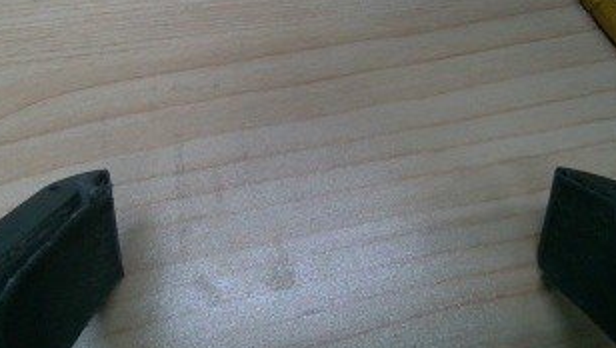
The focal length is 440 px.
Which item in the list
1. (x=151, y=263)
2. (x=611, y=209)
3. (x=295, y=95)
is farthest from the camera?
(x=295, y=95)

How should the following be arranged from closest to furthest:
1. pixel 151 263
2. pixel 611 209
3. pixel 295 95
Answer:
pixel 611 209, pixel 151 263, pixel 295 95

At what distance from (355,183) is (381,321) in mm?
34

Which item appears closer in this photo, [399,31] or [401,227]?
[401,227]

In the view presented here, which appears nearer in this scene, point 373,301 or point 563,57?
point 373,301

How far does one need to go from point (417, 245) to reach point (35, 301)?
8.1 cm

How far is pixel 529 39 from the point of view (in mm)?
136

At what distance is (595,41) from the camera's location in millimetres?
137

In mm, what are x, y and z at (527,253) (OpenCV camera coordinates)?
(53, 19, 109)

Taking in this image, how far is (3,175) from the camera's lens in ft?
0.356

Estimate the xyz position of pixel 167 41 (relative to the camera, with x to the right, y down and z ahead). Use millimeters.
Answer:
(-43, -41, 128)

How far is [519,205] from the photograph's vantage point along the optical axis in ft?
0.373

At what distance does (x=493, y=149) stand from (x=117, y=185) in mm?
100

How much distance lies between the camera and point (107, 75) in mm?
123

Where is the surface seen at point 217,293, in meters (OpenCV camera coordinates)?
(-0.021, 0.028, 0.101)

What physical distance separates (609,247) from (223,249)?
77 millimetres

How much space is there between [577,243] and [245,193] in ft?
0.236

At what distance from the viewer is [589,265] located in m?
0.081

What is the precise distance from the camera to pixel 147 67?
124mm

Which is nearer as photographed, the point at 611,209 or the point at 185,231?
the point at 611,209

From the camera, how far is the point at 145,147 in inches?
4.50

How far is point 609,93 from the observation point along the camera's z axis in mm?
129

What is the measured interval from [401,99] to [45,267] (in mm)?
97
